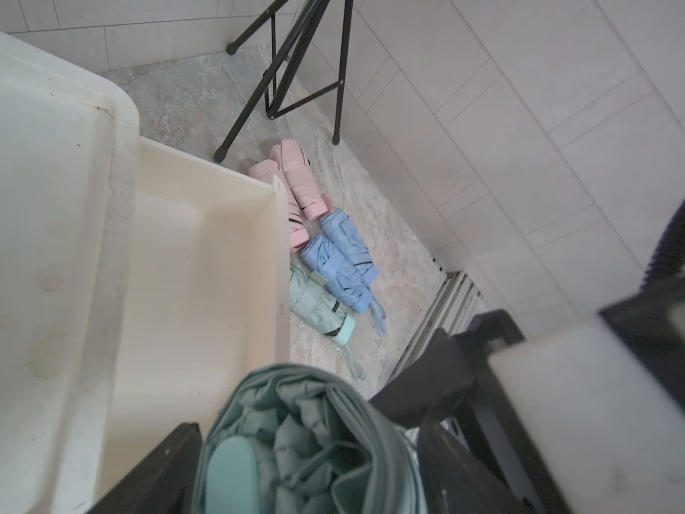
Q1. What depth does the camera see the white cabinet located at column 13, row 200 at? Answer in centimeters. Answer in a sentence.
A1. Relative to the camera, the white cabinet located at column 13, row 200 sits at a depth of 14.5 centimeters.

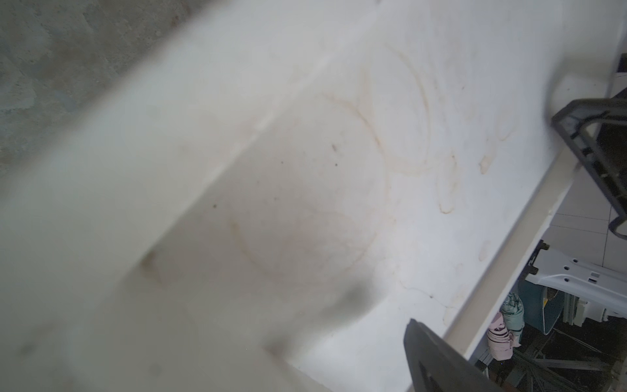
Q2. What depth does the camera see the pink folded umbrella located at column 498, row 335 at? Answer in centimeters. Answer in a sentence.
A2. Relative to the camera, the pink folded umbrella located at column 498, row 335 sits at a depth of 65.7 centimeters.

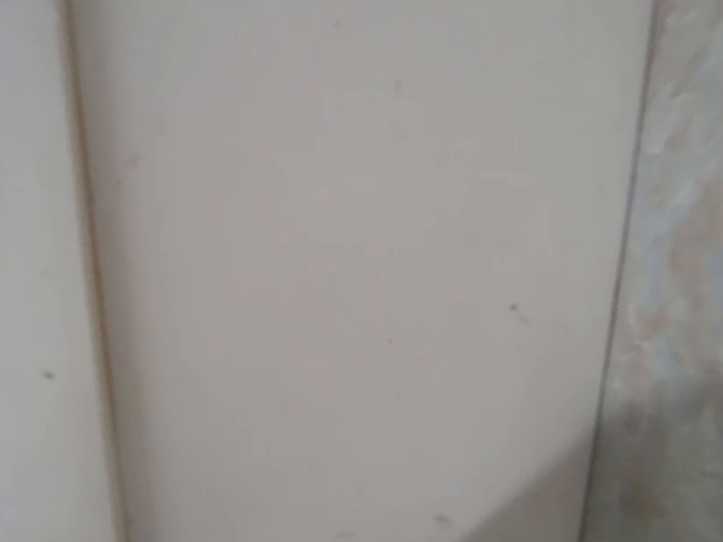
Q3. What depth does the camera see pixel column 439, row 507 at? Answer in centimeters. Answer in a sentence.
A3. Relative to the camera, pixel column 439, row 507 sits at a depth of 9.1 centimeters.

